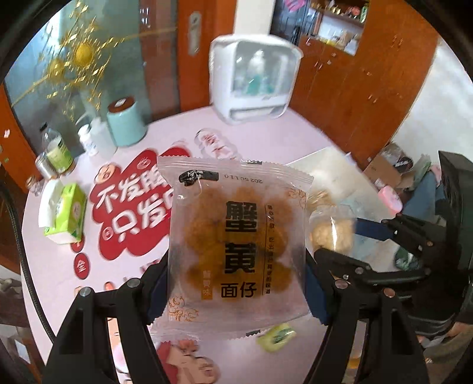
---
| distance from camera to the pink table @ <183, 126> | 54.6 cm |
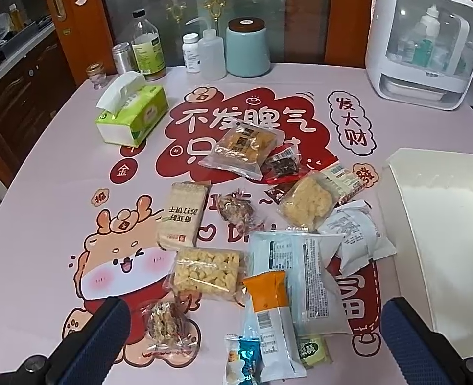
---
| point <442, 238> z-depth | 39.4 cm |
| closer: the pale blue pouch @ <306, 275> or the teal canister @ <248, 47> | the pale blue pouch |
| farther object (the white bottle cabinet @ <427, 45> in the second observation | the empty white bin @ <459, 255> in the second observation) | the white bottle cabinet |
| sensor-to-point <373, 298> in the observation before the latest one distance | 6.0 cm |
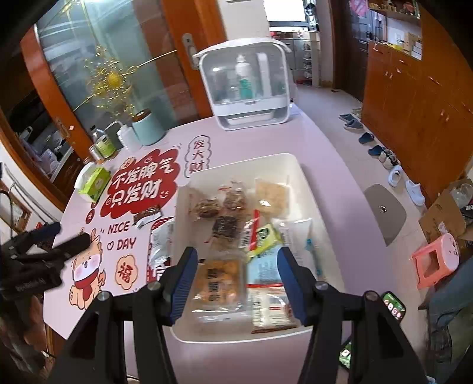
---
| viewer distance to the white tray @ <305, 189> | 30.9 cm |
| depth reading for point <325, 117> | 178.1 cm |
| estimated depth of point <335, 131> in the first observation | 168.6 cm |
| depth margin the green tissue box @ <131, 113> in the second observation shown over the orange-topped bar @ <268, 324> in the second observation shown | 22.6 cm |
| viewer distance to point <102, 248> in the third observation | 40.9 cm |
